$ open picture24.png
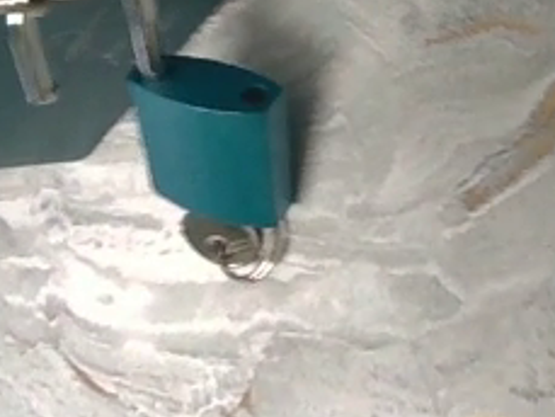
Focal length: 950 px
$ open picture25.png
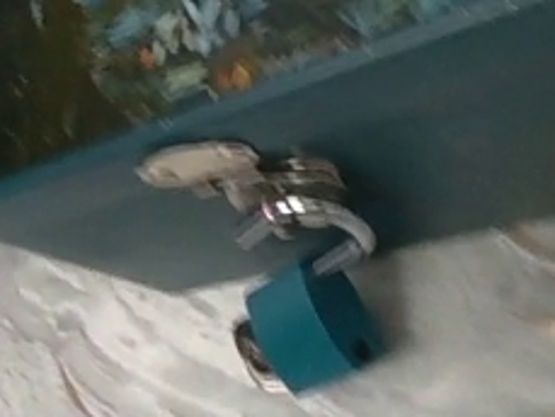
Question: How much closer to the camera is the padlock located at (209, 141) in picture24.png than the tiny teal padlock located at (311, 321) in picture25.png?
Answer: 3.9 centimetres

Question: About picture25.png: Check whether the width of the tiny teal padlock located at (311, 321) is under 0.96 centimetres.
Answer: no

